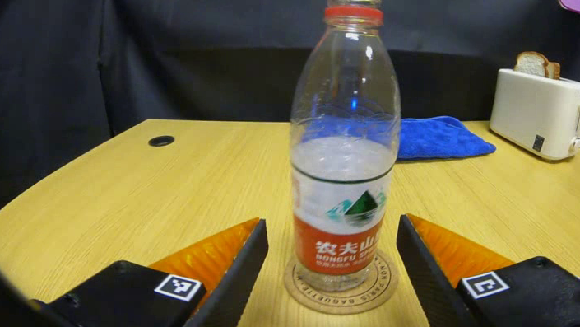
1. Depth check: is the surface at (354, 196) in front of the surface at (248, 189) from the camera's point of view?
Yes.
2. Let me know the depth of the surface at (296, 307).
16 cm.
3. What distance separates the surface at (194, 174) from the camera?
36 cm.
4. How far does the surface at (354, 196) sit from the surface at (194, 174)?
29 cm.
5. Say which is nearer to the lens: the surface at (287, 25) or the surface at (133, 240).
The surface at (133, 240).
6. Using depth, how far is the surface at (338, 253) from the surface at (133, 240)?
20 cm.
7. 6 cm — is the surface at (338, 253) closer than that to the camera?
No.
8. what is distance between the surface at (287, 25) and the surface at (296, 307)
53 cm.
